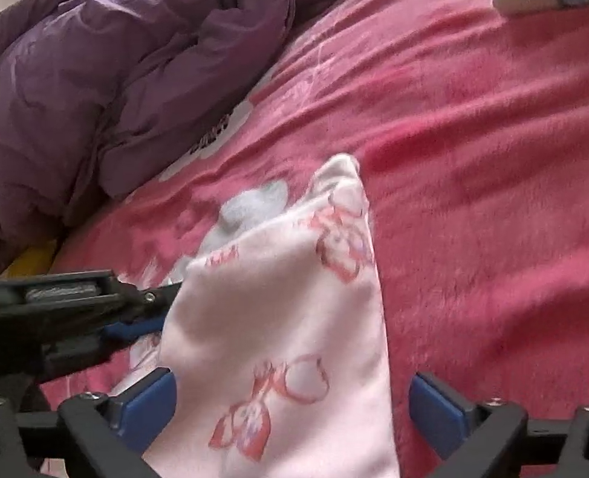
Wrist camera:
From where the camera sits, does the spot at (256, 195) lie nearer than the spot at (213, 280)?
No
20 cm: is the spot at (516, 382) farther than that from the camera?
No
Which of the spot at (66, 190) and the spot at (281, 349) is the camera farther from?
spot at (66, 190)
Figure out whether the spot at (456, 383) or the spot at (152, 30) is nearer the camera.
spot at (456, 383)
